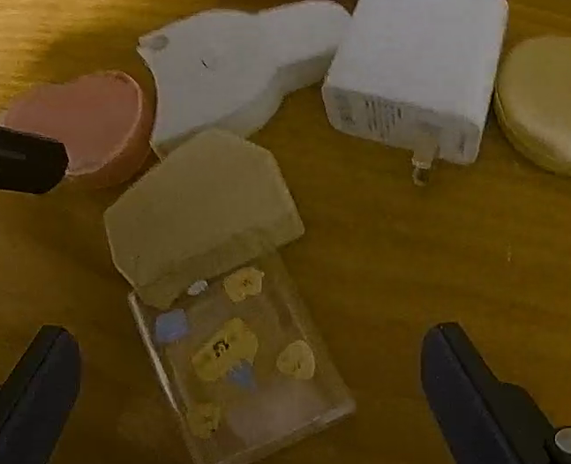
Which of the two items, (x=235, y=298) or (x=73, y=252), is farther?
(x=73, y=252)

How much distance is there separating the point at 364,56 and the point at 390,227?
0.183ft

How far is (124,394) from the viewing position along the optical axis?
0.573ft

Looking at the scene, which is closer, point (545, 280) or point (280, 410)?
point (280, 410)

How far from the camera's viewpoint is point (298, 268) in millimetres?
179

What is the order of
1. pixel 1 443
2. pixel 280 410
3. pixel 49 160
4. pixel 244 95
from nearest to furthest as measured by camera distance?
pixel 1 443 → pixel 280 410 → pixel 49 160 → pixel 244 95

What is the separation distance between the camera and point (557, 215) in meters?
0.17

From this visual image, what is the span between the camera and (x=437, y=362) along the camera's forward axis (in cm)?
10.8

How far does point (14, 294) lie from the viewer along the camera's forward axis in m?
0.20

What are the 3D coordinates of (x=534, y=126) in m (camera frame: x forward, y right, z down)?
(0.161, 0.081, -0.033)

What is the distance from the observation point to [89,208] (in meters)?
0.20

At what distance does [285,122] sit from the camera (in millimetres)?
199

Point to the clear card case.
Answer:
[244,358]

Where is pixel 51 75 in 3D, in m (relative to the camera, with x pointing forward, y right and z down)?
(0.235, -0.111, -0.074)

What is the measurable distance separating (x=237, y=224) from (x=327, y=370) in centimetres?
5.0

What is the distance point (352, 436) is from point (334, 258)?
0.189ft

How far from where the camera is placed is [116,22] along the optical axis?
23.9cm

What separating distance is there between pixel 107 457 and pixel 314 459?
7.0 centimetres
